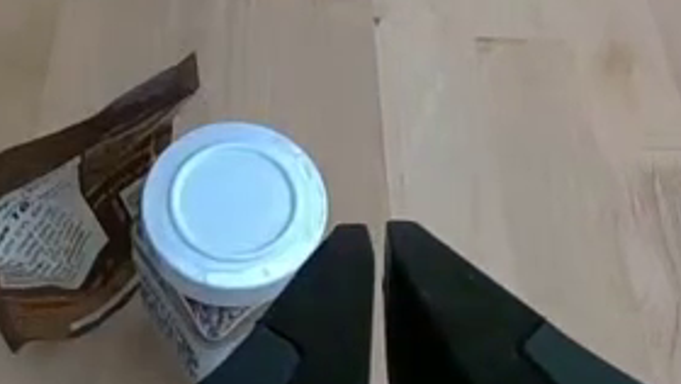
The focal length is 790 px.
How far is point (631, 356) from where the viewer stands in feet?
0.997

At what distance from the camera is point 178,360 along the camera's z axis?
0.895 ft

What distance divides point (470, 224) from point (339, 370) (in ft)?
0.841

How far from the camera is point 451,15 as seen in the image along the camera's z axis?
36.7cm

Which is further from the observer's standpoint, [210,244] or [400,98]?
[400,98]

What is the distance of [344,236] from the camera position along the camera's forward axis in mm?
101

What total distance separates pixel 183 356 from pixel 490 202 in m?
0.141

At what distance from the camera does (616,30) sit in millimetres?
378

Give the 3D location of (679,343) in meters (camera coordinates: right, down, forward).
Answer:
(0.127, 0.056, 0.309)

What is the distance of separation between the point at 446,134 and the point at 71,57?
0.162m

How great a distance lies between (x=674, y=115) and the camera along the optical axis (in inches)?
14.15

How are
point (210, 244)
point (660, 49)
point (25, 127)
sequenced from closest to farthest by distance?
point (210, 244), point (25, 127), point (660, 49)

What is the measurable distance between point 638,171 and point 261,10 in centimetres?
17.8

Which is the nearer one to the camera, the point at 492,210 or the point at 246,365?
the point at 246,365

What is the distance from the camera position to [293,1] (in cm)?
35.6

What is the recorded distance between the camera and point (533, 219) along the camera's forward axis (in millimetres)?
324

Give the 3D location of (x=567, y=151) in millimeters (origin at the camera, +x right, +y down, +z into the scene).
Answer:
(96, -18, 341)

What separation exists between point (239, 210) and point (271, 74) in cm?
15.8

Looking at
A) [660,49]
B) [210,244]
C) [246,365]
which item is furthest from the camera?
[660,49]

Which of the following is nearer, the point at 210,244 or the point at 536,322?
the point at 536,322

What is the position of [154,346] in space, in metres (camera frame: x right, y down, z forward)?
(-0.065, 0.053, 0.276)

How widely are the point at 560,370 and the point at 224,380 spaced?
0.090 ft

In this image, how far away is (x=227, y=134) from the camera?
0.196m
